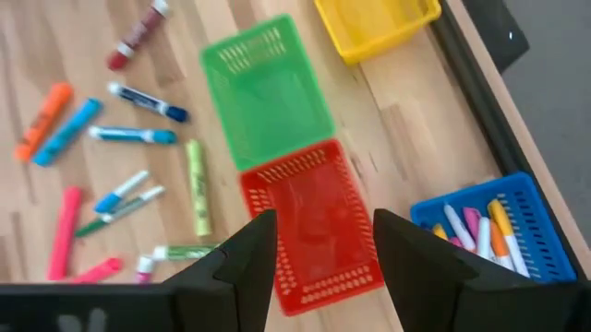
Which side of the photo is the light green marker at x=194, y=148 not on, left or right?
Right.
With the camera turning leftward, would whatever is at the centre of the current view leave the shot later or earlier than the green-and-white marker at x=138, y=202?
Earlier.
